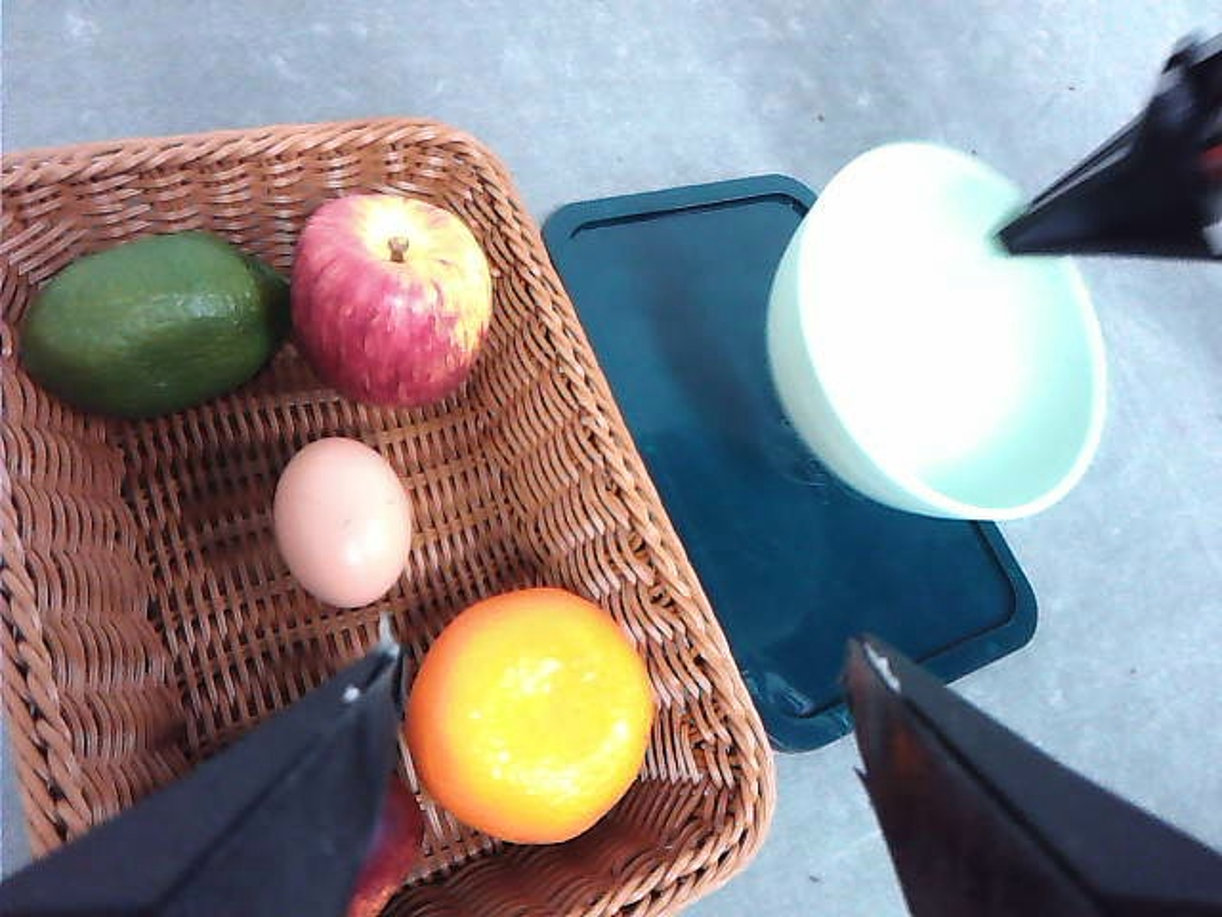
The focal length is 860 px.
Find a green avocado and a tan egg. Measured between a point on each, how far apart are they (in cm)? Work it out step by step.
Green avocado: at (149, 325), depth ≈ 27.9 cm
Tan egg: at (340, 511), depth ≈ 28.5 cm
Offset in the image plane ≈ 8.4 cm
Depth offset = 28.5 − 27.9 = 0.6 cm
Straight-line distance = √(offset in the image plane² + depth offset²) = √(8.4² + 0.6²) = 8.4 cm
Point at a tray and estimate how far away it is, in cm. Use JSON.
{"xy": [808, 564], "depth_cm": 39.1}
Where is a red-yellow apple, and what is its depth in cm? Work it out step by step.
Location: (392, 285)
Edges: (390, 195), (390, 404)
Size in the image = 404 − 195 = 209 px
Real size ≈ 7.5 cm
Depth = focal length × real size ÷ size in the image = 860 × 7.5 ÷ 209 = 30.9 cm
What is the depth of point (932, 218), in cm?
35.3
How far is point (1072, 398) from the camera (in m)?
0.343
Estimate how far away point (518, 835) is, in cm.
26.3
